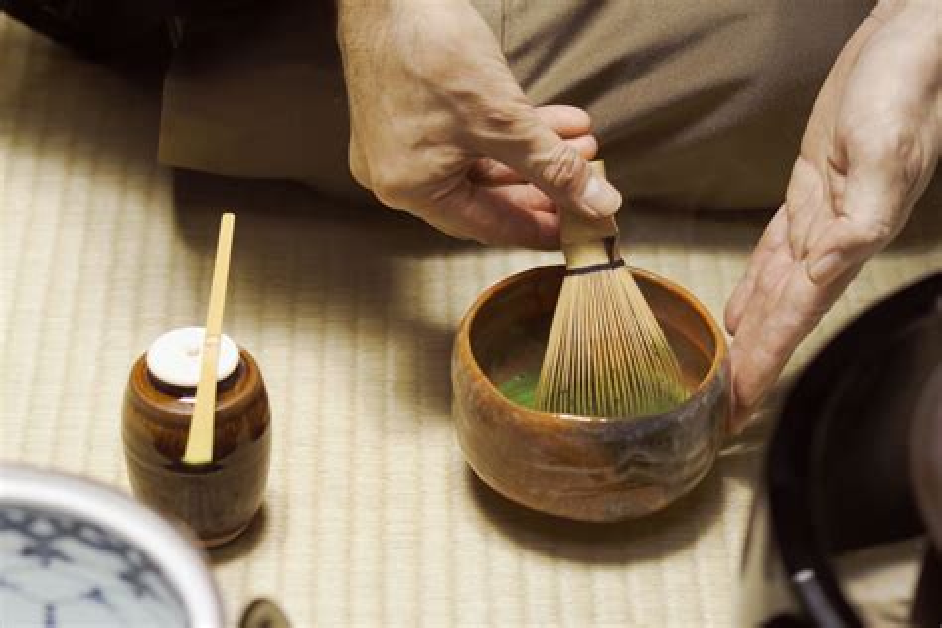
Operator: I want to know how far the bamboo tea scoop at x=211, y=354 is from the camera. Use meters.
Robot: Around 1.074 meters.
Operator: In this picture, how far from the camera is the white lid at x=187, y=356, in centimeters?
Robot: Around 108.3 centimeters.
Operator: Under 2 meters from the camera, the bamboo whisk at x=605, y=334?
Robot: Yes.
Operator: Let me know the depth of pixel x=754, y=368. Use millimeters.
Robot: Around 1151 millimeters.
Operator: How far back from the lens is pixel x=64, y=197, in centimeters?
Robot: Around 132.8 centimeters.
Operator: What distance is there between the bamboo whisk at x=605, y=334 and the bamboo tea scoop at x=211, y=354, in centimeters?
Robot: Around 18.9 centimeters.
